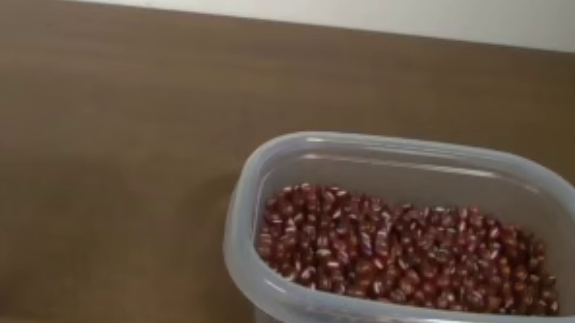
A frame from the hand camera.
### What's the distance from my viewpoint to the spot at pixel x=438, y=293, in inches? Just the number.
10.7

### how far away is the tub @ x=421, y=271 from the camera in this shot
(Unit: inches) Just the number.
11.0

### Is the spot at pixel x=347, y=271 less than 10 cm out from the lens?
No.

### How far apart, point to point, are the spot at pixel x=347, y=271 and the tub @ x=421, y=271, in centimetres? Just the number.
3.3

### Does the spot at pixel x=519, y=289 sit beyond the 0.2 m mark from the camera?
Yes.

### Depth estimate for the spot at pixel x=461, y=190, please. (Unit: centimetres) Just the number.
31.9

